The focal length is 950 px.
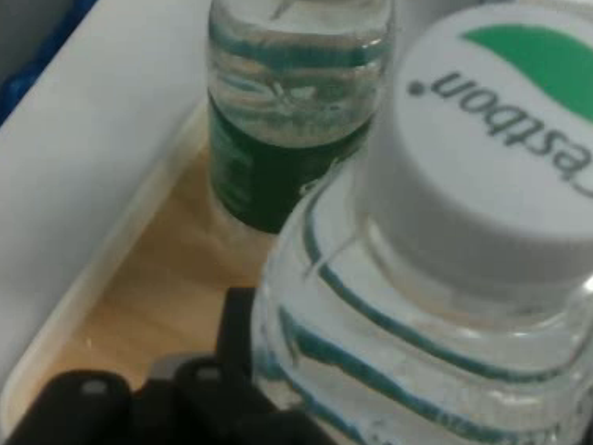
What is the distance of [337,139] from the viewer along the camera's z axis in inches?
12.00

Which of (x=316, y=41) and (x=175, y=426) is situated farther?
(x=316, y=41)

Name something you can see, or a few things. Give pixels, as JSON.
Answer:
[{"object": "held bottle", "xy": [467, 271]}]

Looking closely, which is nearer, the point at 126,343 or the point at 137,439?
the point at 137,439

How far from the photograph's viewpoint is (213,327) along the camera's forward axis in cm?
37.0

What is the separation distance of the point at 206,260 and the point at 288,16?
14.9 centimetres

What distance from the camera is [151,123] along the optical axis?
1.353ft

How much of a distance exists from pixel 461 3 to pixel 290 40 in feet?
0.69

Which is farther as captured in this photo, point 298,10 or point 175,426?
point 298,10

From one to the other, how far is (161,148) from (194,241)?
0.05 metres

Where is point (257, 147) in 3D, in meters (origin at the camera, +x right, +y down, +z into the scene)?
(-0.013, -0.024, 0.307)

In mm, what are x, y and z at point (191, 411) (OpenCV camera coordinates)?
(-14, 25, 126)

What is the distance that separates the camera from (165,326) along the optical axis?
0.37 m

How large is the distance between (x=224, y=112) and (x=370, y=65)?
0.163 ft

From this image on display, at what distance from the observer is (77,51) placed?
427mm

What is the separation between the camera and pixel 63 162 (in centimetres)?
40.2

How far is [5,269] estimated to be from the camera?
38.0cm

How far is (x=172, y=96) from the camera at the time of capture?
16.48 inches
